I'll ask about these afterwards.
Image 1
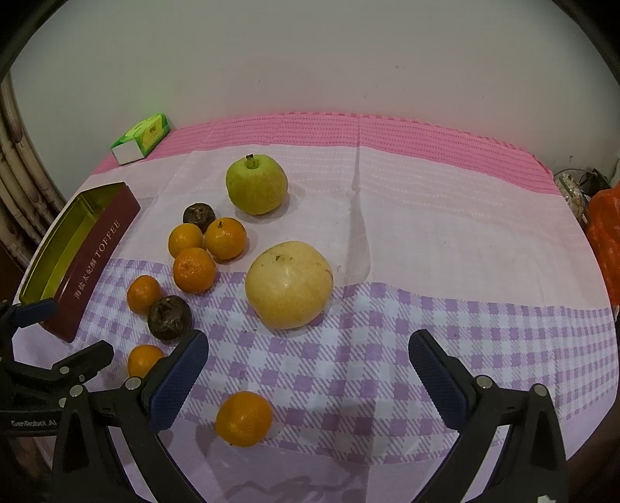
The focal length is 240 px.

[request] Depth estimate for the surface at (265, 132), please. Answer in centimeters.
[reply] 38.8 cm or so.
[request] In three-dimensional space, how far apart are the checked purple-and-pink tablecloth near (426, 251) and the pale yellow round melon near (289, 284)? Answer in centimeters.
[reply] Approximately 14.8 cm.
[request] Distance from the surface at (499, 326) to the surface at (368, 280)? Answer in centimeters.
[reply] roughly 14.1 cm
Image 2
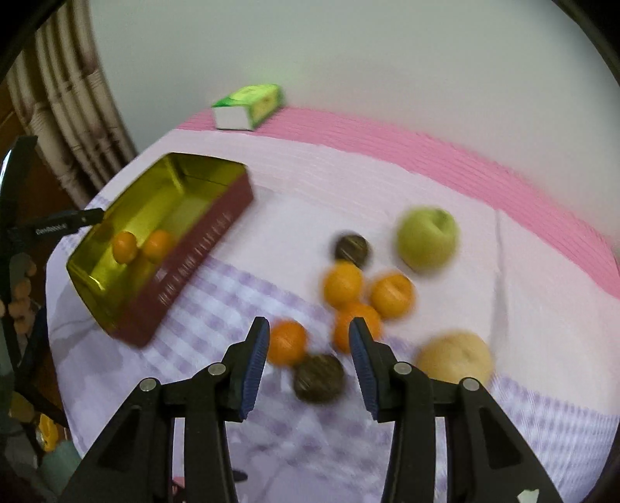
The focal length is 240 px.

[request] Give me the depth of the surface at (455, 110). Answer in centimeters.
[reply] 30.2 cm from the camera.
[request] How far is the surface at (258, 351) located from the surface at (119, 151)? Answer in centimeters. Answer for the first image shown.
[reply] roughly 54.7 cm
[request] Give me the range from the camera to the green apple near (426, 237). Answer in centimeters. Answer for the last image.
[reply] It's 18.4 cm away.
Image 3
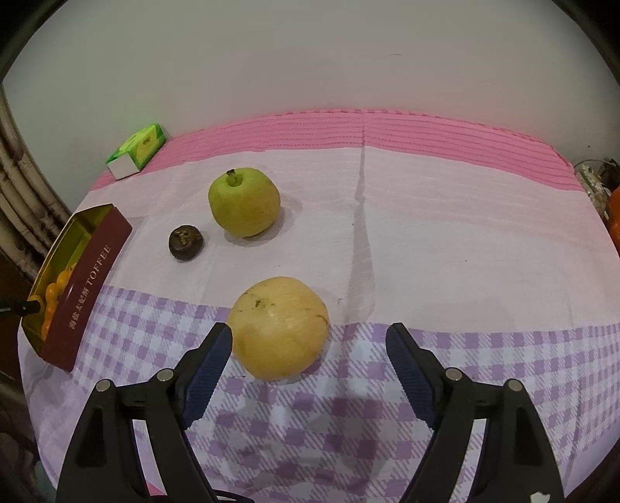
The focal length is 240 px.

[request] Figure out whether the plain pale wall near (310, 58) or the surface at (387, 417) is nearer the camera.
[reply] I'd say the surface at (387, 417).
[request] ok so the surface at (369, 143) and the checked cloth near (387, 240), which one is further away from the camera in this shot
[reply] The surface at (369, 143) is further.
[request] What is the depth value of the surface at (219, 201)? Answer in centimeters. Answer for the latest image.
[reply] Roughly 18.7 cm.
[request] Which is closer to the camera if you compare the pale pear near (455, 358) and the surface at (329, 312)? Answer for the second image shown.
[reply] The pale pear near (455, 358) is in front.
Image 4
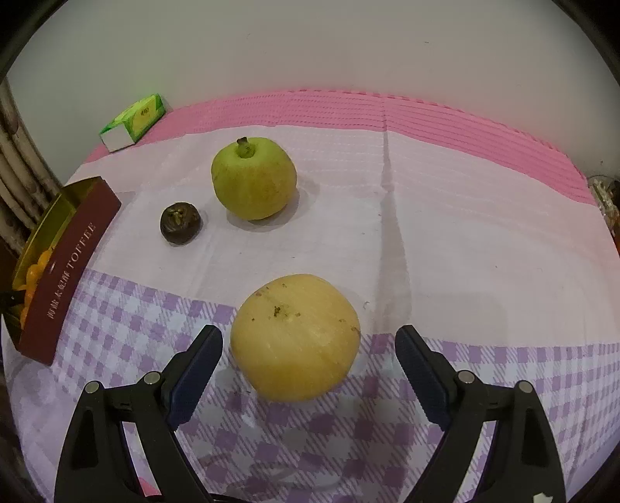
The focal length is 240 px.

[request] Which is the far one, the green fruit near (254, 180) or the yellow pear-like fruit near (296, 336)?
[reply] The green fruit, it's more distant.
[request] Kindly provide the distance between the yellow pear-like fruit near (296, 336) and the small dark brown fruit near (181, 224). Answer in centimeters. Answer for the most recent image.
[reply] Close to 14.3 cm.
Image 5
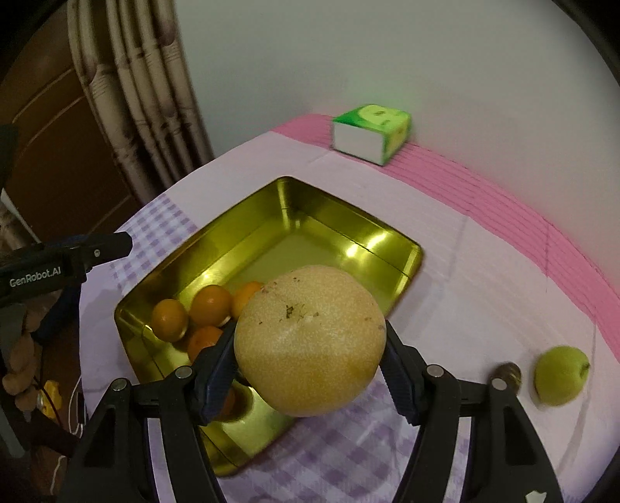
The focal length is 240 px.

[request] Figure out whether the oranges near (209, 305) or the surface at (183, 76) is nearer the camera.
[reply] Should be the oranges near (209, 305).
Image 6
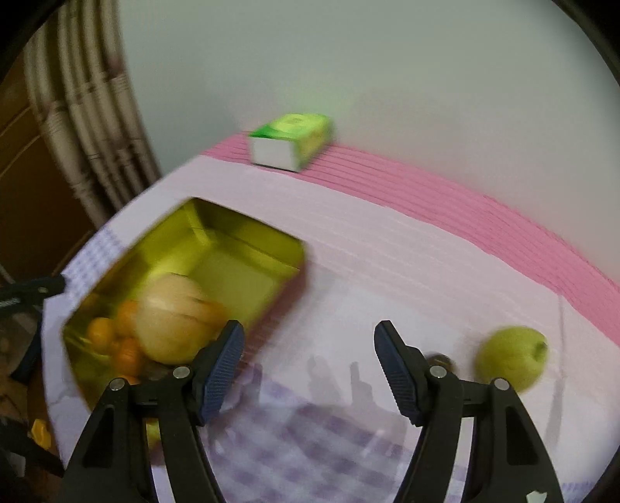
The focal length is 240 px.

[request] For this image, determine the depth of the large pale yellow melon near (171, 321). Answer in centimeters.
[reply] 13.3 cm, roughly.
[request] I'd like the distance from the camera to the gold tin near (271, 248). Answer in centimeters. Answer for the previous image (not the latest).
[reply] The gold tin near (271, 248) sits about 25.4 cm away.
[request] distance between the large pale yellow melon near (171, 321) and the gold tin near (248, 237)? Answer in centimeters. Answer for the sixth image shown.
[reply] About 13.5 cm apart.
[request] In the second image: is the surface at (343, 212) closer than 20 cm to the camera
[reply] No
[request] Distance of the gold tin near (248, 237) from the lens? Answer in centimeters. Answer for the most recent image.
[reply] Maybe 24.8 cm.
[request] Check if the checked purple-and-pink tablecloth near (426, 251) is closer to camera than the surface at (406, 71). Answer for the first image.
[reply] Yes
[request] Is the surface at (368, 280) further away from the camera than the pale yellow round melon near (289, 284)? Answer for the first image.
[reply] Yes
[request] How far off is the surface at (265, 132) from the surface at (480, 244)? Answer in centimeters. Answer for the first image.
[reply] Roughly 39.0 cm.
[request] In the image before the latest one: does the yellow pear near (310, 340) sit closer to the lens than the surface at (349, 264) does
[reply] Yes
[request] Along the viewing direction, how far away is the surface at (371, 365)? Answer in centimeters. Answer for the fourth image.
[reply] The depth is 12.6 cm.
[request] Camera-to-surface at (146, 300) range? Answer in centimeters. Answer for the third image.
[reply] Its depth is about 19.9 cm.
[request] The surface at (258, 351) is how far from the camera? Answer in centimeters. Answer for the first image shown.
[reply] Around 17.3 cm.
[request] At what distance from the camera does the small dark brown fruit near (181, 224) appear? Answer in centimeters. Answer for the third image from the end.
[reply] I'd estimate 17.5 cm.
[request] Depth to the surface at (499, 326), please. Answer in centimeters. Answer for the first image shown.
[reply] Depth: 16.6 cm.
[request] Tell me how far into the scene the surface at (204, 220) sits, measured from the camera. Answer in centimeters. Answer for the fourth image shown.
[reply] Roughly 19.7 cm.
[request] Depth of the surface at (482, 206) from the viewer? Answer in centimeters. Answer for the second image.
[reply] 27.7 cm or so.
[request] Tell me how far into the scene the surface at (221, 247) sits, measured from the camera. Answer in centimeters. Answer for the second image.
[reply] Looks like 25.1 cm.
